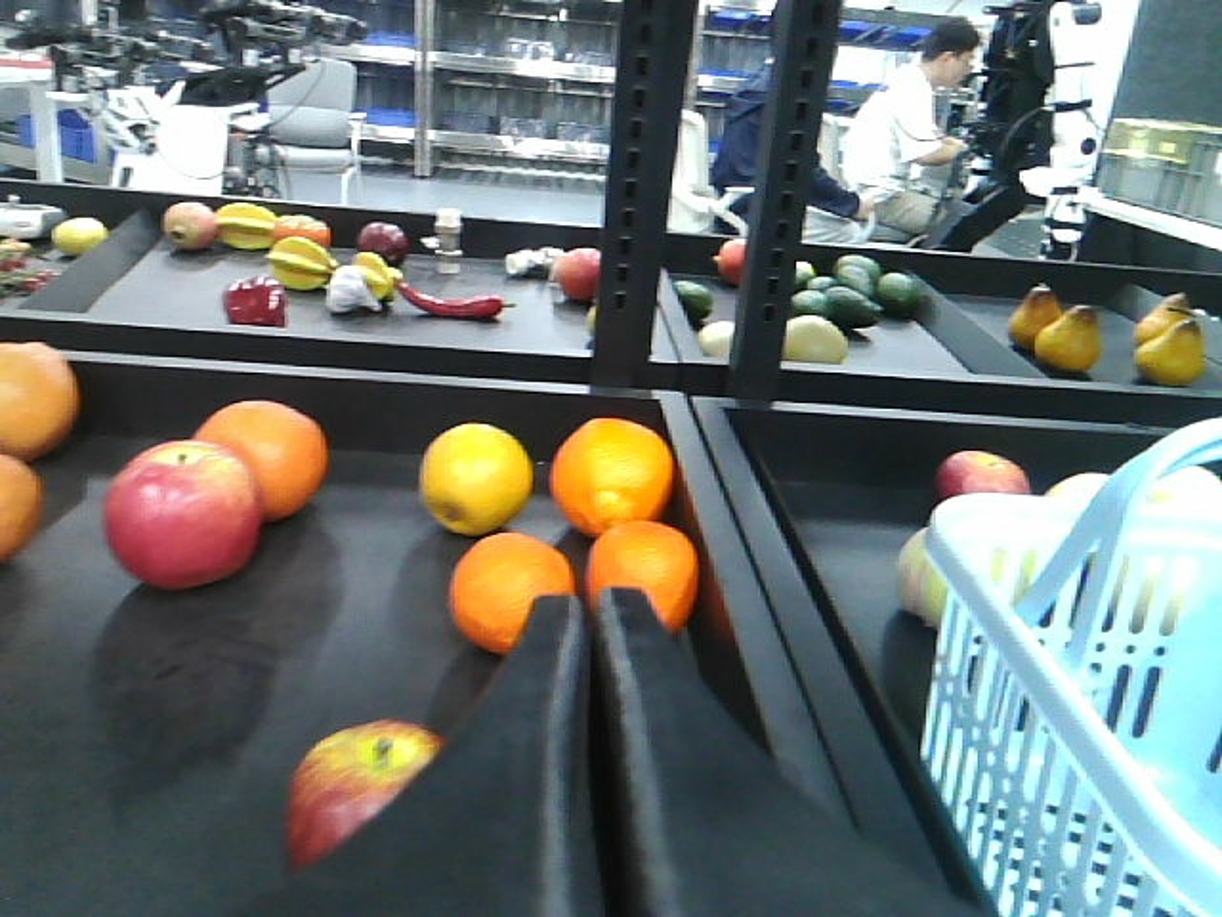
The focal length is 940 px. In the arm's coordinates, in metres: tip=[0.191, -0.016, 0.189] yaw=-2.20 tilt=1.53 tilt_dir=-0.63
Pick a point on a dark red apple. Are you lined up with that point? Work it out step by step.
Dark red apple: pixel (359, 788)
Where the gripper would land if lowered vertically: below the image
Offset right in the image: about -0.063 m
Offset up in the image: about 0.183 m
Image right, in the arm's axes = (cos(yaw), sin(yaw)) = (cos(-2.20), sin(-2.20)) = (-0.589, -0.808)
Image up, in the arm's axes = (-sin(yaw), cos(yaw)) = (0.808, -0.589)
Move = offset right * image right + offset up * image up = -0.063 * (-0.589, -0.808) + 0.183 * (0.808, -0.589) = (0.185, -0.057) m
Goal = tip + move = (0.191, -0.016) + (0.185, -0.057) = (0.376, -0.073) m
Length of the move = sqrt(0.185^2 + (-0.057)^2) = 0.194 m
Lined up (within 0.02 m)? 0.194 >= 0.02, so no
